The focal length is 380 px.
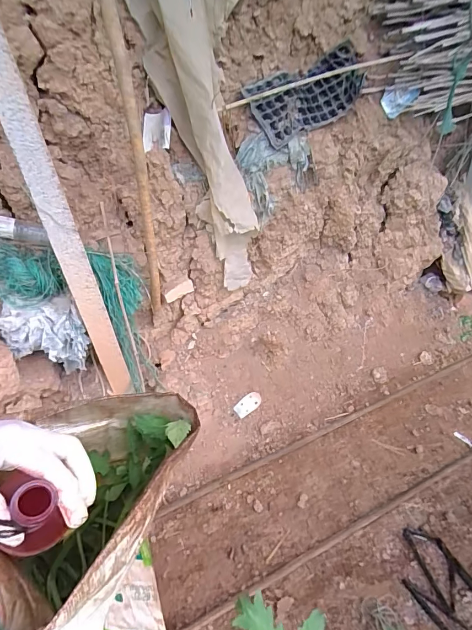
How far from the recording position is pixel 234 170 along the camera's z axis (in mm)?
1207

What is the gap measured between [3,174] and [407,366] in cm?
153.2

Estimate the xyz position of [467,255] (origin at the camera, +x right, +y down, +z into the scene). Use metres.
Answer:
(1.006, -0.260, 1.670)

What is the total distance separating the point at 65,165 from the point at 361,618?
1.492m

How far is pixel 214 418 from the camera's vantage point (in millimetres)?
1382

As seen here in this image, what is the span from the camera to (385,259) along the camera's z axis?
1611 mm

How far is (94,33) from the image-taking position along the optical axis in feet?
3.642

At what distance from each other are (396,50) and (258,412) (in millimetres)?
1381

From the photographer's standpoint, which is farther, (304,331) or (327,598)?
(304,331)

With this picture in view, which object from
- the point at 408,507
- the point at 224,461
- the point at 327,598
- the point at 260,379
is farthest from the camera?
the point at 260,379

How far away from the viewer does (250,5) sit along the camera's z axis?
50.33 inches

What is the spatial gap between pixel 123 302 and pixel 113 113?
60.8 cm

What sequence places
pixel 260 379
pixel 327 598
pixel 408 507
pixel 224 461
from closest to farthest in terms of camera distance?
pixel 327 598 < pixel 408 507 < pixel 224 461 < pixel 260 379

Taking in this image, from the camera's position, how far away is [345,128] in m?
1.403

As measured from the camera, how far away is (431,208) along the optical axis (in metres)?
1.560

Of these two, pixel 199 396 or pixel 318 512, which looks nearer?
pixel 318 512

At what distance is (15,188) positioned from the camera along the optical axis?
1.069 m

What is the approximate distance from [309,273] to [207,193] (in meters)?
0.515

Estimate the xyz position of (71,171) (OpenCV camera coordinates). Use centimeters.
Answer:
(-50.6, -44.3, 118.4)

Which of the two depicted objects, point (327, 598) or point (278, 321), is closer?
point (327, 598)

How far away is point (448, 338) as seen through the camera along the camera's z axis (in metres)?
1.647

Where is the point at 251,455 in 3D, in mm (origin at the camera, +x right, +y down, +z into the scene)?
(52, 483, 1316)

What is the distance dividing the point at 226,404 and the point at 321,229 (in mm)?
759
